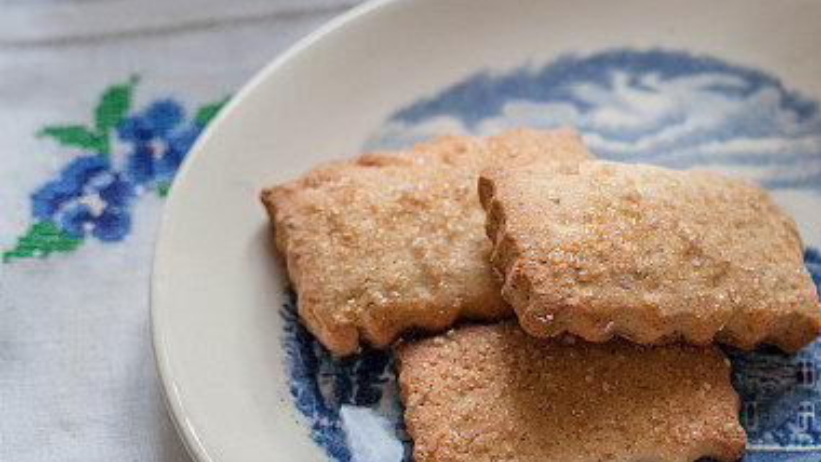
1. How far is the sugar-topped biscuit at <558, 411> from me, looking through this camera?
about 51.4 cm
